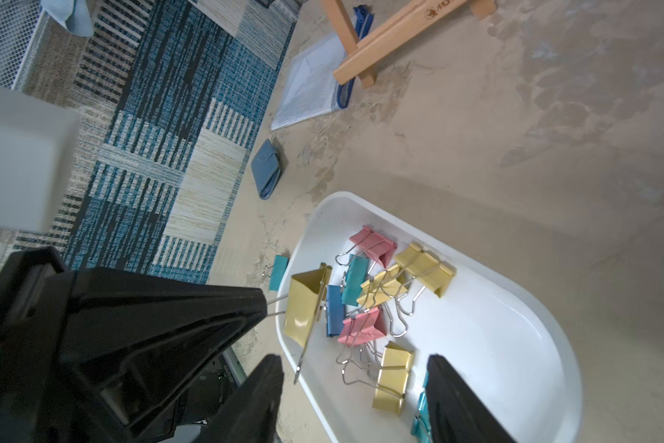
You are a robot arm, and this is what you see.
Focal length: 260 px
In the pointing direction, the distance still to close between the jaws and the teal binder clip located at (359, 263) is 17.6 cm.
Measured against the claw, the yellow clip located at (422, 265) lies right.
Relative to the jaws, the side-to-side position of the pink clip located at (364, 328) is 1.0 cm right.
The lateral offset of the teal binder clip located at (359, 263) from the gripper fingertips is 0.5 cm right.
Along where the gripper points, the separation between its tips and the yellow clip located at (422, 265) is 13.4 cm.
